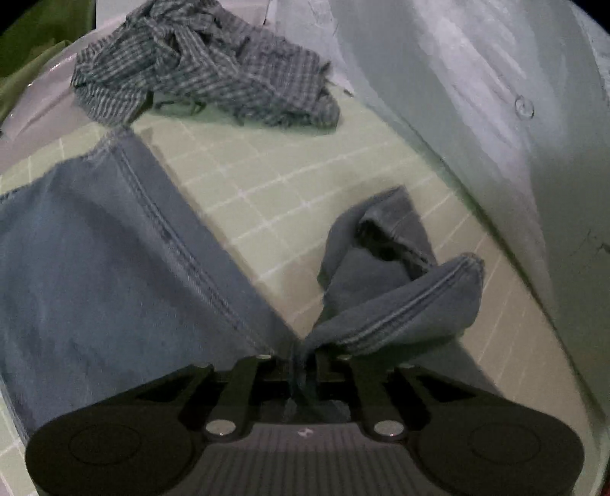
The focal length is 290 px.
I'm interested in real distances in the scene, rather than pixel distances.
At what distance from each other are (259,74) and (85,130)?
0.221 meters

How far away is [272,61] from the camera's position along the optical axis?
28.8 cm

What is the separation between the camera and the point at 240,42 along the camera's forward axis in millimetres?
259

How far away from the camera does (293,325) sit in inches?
7.84

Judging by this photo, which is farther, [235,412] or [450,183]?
[450,183]

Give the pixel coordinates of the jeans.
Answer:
(99, 244)

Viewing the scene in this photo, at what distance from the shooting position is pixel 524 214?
0.290 m

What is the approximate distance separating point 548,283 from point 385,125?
0.342m

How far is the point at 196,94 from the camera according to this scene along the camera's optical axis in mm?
241

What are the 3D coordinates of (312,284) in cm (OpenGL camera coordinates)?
(0.3, -0.9, -21.9)

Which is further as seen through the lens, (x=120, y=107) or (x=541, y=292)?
(x=541, y=292)

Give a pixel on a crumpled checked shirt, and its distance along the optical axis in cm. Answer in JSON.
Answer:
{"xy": [206, 65], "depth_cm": 22.3}

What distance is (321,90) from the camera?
31.1 cm

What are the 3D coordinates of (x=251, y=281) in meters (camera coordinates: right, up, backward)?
(-0.043, -0.007, -0.206)

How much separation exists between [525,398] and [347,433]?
0.319 meters

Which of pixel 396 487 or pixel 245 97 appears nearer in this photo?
pixel 396 487

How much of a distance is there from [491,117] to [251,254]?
33.1cm

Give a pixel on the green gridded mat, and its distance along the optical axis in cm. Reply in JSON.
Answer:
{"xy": [244, 179], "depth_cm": 25.0}

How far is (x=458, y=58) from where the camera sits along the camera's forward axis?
0.242 metres

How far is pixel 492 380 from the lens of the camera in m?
0.229
